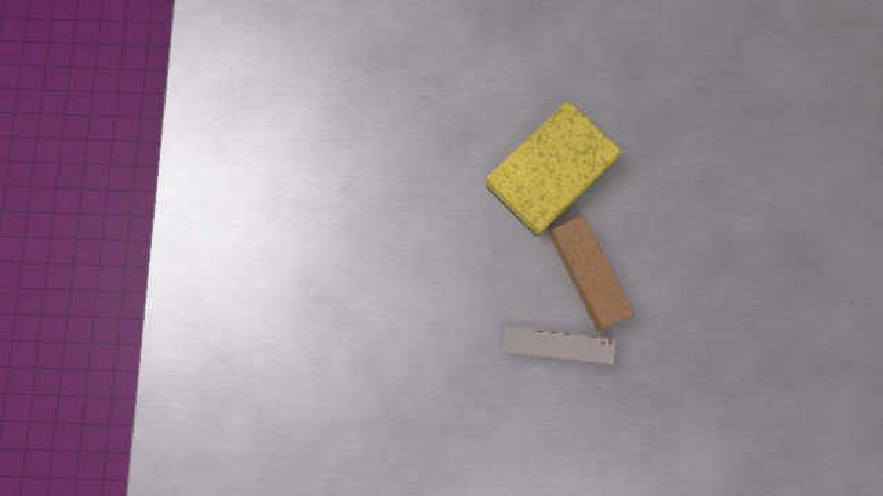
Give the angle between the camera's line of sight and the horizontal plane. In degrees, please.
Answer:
80 deg
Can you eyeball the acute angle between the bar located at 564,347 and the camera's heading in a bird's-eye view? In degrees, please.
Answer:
84 deg
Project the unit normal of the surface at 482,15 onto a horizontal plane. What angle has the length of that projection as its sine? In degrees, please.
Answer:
0 deg
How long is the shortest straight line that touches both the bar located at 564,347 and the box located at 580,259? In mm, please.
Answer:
5 millimetres
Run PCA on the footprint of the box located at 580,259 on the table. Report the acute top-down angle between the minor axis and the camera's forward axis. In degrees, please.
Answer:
65 deg
